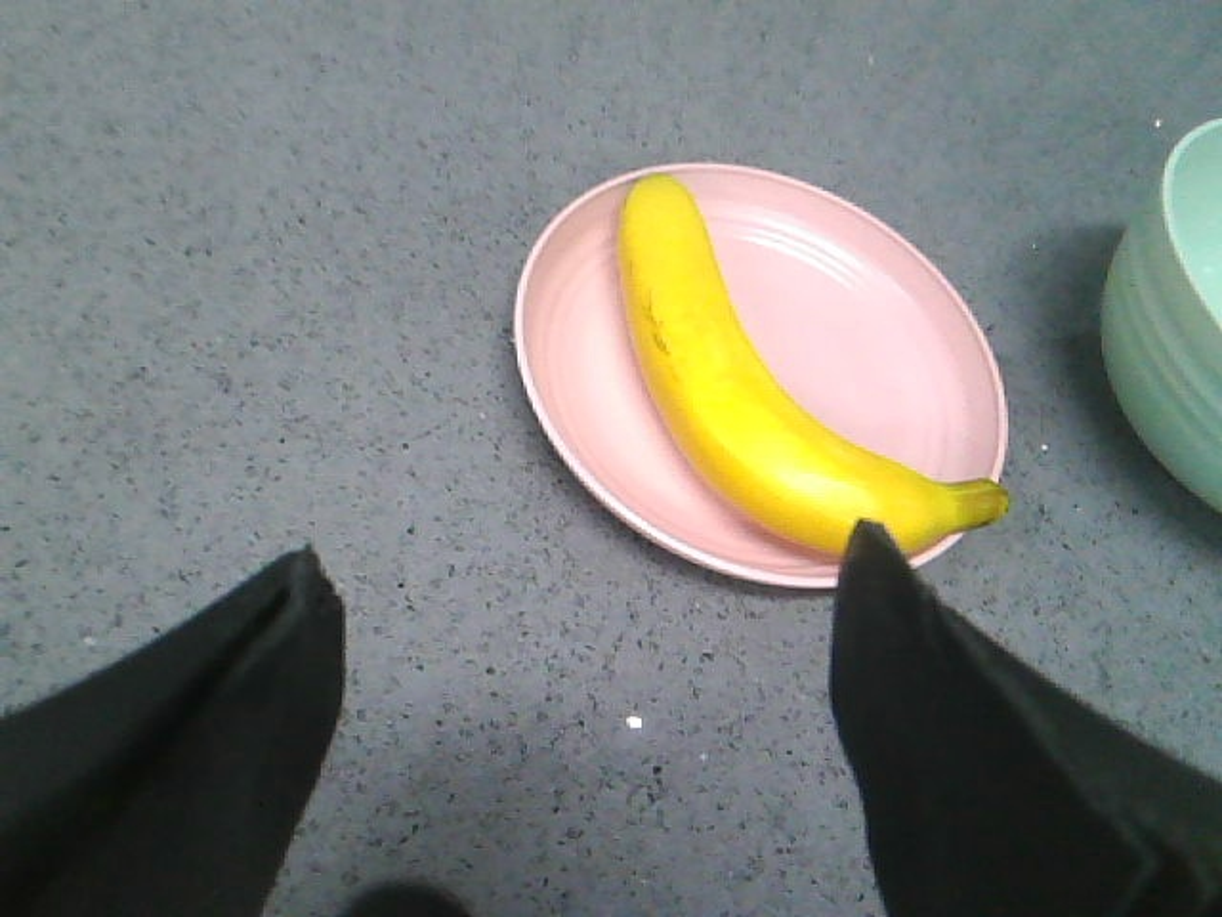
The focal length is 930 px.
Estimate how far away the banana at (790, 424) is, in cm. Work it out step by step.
Actual size: about 15.2 cm
Edge pixels: (619, 261), (921, 548)
Size in pixels = sqrt((921 - 619)^2 + (548 - 261)^2) = 417 px
Distance from the camera = focal length * actual size / size in pixels = 930 * 15.2 / 417 = 33.9 cm
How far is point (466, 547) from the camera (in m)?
0.315
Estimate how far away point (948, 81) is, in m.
0.528
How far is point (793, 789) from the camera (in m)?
0.296
